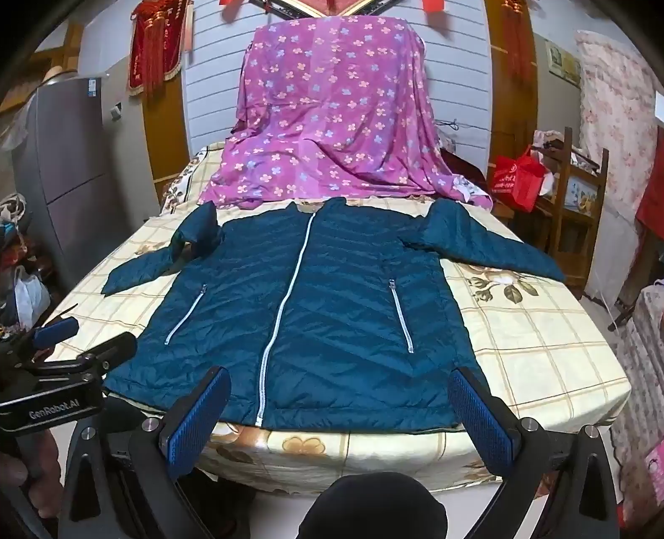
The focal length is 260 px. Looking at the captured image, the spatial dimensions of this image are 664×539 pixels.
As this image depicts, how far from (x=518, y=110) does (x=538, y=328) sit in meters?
1.440

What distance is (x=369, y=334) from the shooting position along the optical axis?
33.5cm

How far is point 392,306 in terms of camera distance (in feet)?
1.290

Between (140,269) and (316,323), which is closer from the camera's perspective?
(316,323)

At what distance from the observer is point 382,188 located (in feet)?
3.766

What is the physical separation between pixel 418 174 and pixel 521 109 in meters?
0.878

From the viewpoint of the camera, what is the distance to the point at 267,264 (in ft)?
1.688

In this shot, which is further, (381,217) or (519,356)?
(381,217)

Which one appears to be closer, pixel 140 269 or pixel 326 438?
pixel 326 438

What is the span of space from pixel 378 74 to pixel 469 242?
966mm

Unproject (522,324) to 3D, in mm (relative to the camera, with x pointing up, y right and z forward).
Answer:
(-87, 335, 361)

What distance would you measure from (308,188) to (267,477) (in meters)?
1.030

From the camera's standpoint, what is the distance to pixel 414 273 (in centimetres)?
46.5

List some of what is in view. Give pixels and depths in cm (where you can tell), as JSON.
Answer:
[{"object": "wooden shelf", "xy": [561, 197]}, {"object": "purple flowered cloth", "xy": [334, 123], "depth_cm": 111.7}, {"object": "bed", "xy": [543, 353], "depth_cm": 29.9}]

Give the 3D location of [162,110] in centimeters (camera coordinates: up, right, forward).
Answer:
(103.6, -104.8, 113.9)

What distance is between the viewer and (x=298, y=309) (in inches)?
14.96

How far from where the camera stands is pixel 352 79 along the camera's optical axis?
993 millimetres

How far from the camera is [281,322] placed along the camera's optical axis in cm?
35.8
